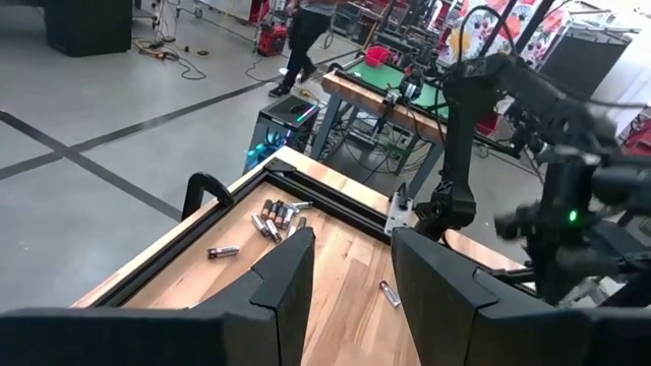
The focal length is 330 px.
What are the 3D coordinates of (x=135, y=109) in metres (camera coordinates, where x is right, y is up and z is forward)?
(-1.408, 0.561, 2.402)

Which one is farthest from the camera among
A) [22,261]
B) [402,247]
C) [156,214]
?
[156,214]

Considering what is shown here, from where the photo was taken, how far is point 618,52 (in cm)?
350.7

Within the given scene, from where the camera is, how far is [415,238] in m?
0.095

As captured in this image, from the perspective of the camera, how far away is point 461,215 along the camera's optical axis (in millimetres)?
623

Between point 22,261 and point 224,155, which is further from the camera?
point 224,155

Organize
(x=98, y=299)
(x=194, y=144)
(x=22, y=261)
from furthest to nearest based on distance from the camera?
(x=194, y=144)
(x=22, y=261)
(x=98, y=299)

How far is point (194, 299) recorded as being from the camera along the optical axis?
17.73 inches

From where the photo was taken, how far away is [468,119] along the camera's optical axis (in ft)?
2.070

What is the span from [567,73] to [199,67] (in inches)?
160.18

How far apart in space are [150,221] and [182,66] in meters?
2.262

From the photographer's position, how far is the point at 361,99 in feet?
5.326

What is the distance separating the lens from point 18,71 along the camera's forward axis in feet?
7.431

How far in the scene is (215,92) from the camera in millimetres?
3094

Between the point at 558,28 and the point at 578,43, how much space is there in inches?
13.80

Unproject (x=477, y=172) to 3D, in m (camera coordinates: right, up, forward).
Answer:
(1.654, 0.147, 3.620)

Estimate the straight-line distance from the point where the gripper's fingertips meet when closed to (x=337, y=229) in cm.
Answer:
57.8

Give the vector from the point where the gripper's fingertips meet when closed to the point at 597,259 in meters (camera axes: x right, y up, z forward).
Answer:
(0.316, -0.071, 0.284)

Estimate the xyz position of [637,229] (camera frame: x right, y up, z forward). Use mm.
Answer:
(2082, -293, 2191)

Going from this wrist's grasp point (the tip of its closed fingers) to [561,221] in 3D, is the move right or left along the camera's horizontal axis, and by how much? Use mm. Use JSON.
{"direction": "right", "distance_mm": 290}

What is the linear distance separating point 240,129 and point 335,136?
78.2 centimetres

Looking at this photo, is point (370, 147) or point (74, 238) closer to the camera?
point (74, 238)

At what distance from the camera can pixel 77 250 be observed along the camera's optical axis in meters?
1.366

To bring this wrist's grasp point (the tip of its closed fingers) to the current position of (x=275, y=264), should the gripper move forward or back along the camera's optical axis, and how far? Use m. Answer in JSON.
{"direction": "back", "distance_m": 0.034}

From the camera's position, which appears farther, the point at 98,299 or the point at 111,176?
the point at 111,176

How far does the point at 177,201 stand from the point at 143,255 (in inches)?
56.96

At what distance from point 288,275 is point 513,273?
2.282 ft
